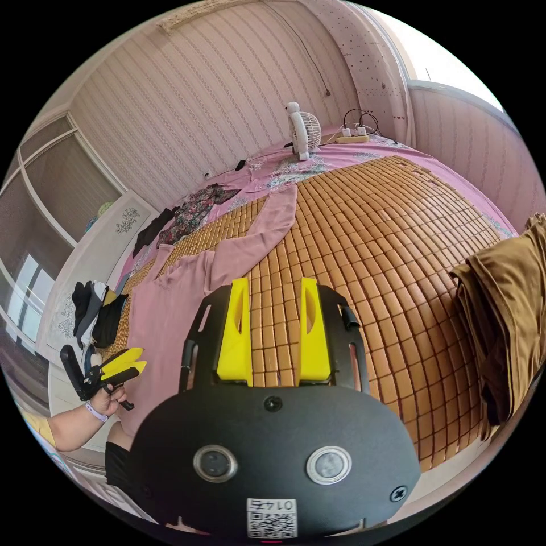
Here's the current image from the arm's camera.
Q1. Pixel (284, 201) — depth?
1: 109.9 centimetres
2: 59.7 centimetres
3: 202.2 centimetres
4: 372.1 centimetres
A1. 2

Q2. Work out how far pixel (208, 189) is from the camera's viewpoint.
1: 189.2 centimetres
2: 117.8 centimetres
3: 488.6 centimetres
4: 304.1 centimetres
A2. 2

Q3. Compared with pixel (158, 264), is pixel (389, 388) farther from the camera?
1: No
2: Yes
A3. 1

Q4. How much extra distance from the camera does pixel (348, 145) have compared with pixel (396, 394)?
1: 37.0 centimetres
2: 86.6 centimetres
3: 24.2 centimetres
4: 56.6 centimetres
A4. 4

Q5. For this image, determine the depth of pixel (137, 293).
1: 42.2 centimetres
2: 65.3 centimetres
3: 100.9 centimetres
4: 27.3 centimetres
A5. 2

